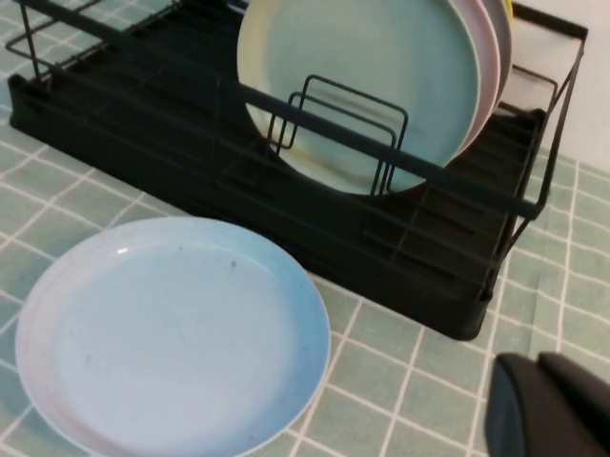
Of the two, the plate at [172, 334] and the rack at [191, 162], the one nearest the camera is the plate.
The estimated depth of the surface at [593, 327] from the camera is 44.7 centimetres.
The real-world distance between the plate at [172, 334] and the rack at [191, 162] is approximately 16.9 centimetres.
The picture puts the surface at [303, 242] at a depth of 43.6 centimetres.
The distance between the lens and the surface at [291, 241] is 43.9 centimetres.
